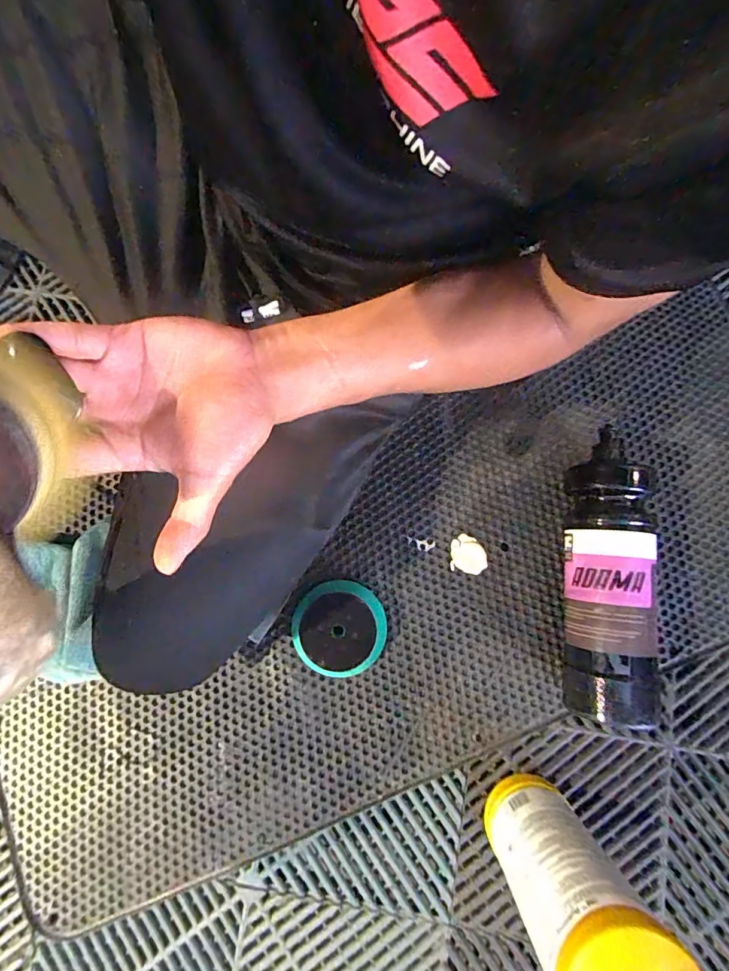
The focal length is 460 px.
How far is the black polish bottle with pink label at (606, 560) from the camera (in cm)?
45.2
